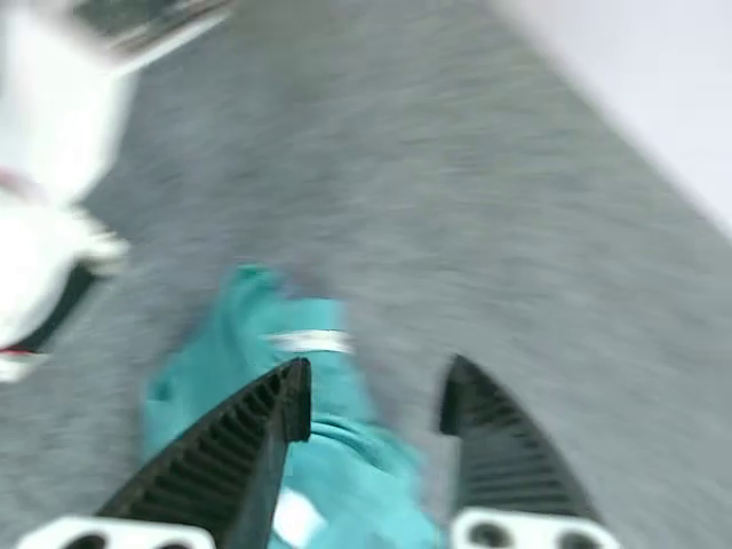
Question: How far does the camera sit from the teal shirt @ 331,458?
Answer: Approximately 22.1 cm

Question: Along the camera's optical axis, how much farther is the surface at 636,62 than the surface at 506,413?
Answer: Approximately 22.9 cm

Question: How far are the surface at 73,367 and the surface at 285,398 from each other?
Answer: Approximately 18.9 cm

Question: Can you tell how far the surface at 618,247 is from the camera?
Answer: Approximately 31.5 cm

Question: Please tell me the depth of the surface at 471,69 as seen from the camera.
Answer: Approximately 34.3 cm

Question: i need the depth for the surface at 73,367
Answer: Approximately 25.3 cm

